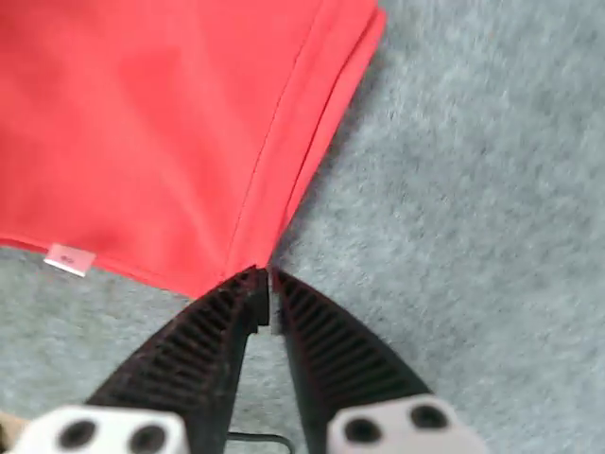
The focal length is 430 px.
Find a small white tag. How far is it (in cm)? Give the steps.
Location: (70, 258)
Edges: (48, 250), (90, 266)
Size in the image = √((90 − 48)² + (266 − 250)²) = 45 px
Actual size ≈ 2.0 cm
Depth = focal length × actual size ÷ size in the image = 430 × 2.0 ÷ 45 = 19.1 cm
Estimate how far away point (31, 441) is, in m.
0.07
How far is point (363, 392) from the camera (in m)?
0.09
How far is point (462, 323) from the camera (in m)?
0.24
